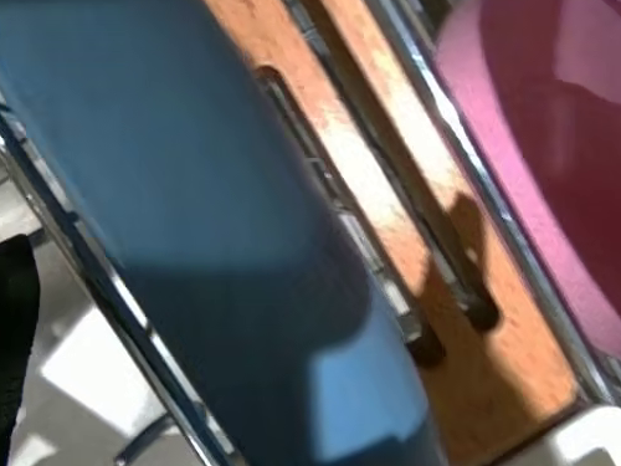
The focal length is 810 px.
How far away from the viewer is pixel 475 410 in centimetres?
21.0

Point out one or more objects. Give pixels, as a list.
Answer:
- slotted wooden strip (298, 1)

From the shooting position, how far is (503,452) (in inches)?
8.28

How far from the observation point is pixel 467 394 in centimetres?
20.9

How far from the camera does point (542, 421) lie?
20.9cm
